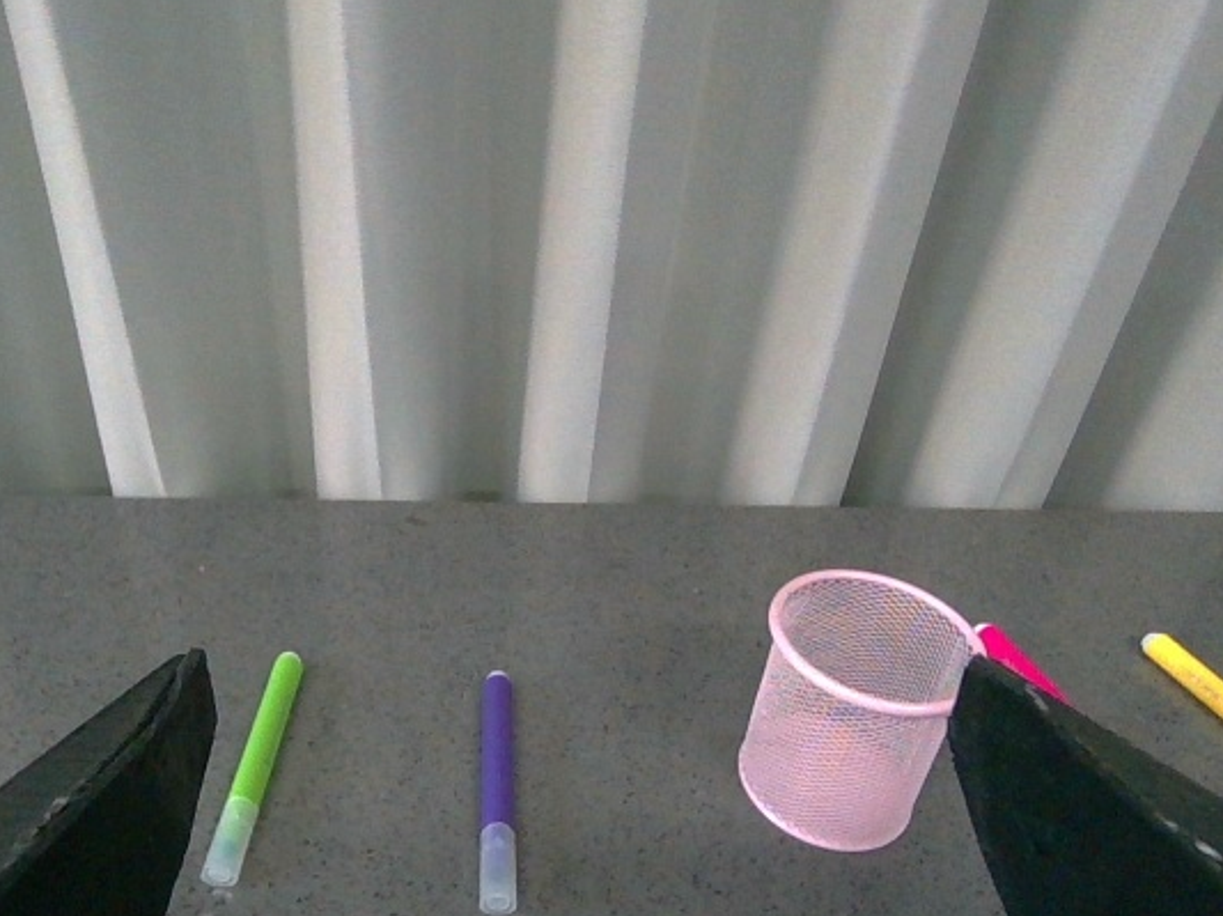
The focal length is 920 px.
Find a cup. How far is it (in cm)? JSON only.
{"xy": [870, 653], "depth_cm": 44.0}
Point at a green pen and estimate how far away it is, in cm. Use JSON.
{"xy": [239, 818], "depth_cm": 40.4}
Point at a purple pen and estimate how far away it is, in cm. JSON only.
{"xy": [499, 797], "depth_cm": 42.1}
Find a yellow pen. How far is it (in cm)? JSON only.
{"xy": [1162, 648], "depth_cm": 53.9}
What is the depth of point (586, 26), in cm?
49.4
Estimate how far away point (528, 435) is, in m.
0.65
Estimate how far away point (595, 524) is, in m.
0.65
